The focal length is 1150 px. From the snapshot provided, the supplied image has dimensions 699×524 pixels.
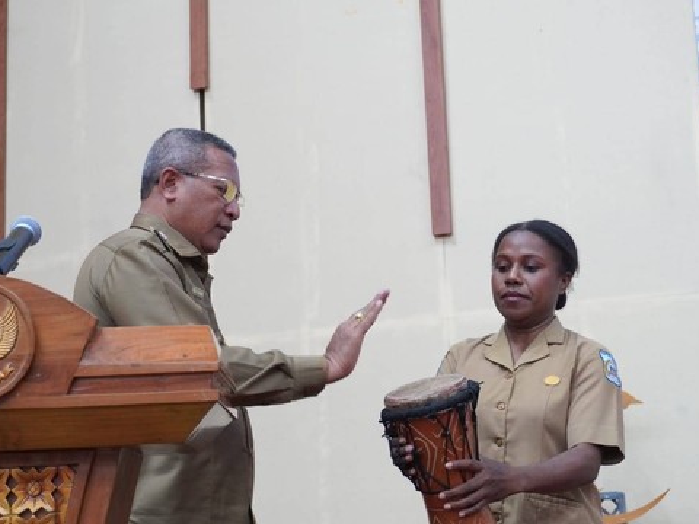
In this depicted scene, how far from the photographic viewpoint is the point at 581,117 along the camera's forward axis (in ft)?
15.0

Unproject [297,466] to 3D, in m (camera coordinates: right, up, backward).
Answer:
(-0.22, -0.86, -4.86)

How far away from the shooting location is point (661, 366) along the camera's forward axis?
14.0ft

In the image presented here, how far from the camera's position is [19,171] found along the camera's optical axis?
18.4 ft

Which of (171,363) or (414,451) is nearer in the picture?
(171,363)

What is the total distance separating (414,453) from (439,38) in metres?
2.76

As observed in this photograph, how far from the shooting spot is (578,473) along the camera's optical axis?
2.46m

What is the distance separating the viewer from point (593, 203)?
449cm

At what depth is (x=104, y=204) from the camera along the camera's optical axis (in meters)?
5.40

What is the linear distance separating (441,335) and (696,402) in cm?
104

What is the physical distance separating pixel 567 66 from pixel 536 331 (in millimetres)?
2146

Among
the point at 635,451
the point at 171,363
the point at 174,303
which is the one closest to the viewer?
the point at 171,363

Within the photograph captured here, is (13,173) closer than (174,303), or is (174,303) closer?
(174,303)

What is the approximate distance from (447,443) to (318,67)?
2.99 metres

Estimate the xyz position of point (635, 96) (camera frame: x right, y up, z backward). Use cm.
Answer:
(112, 65, -449)

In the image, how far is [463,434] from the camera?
244 centimetres

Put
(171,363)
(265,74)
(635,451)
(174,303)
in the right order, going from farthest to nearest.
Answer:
(265,74)
(635,451)
(174,303)
(171,363)

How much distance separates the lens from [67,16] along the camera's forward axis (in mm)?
5652

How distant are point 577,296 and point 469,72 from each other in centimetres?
108

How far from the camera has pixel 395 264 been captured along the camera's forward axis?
482 centimetres

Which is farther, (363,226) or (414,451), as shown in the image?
(363,226)

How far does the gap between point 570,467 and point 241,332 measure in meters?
2.76

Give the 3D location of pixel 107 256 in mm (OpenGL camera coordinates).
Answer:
(-516, 11, -2462)
